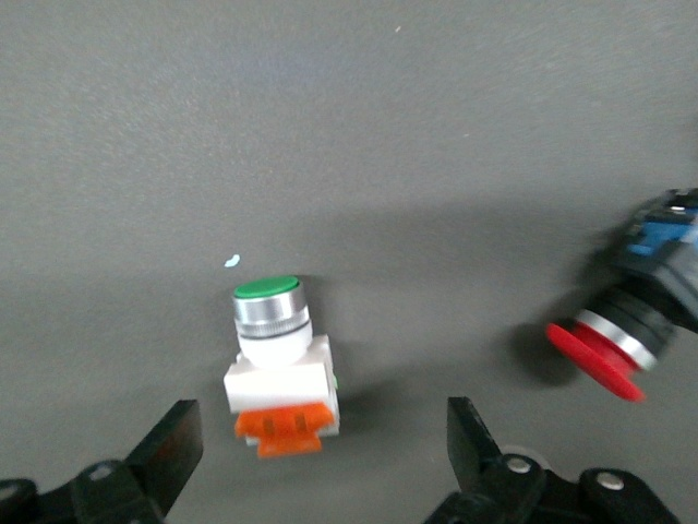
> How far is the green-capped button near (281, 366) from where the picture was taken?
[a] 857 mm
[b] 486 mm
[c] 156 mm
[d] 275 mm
c
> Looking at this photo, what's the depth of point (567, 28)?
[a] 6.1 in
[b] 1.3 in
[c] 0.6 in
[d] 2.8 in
a
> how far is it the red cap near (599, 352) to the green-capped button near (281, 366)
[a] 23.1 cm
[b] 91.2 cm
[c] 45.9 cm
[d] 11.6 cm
d
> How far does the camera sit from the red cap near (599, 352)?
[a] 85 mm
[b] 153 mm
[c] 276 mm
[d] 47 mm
b
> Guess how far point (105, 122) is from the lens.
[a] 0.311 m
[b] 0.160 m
b
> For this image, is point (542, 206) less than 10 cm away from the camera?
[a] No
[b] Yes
a
